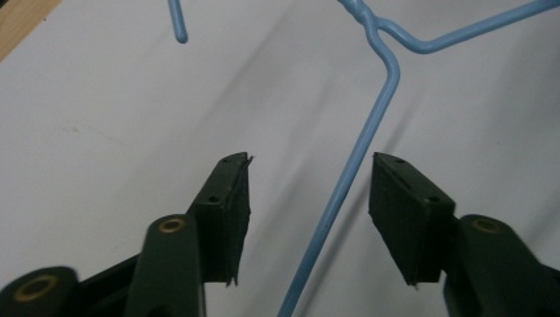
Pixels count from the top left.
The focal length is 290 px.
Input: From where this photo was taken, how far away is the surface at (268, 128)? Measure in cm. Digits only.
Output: 15.3
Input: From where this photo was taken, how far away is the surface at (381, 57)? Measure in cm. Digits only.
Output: 15.1
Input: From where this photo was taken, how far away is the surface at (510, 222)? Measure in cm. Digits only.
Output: 12.0
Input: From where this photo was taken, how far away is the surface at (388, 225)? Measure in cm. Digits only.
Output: 8.7
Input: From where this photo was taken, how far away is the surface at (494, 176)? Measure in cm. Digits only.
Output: 12.7
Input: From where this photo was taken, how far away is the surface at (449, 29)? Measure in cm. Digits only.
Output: 15.4
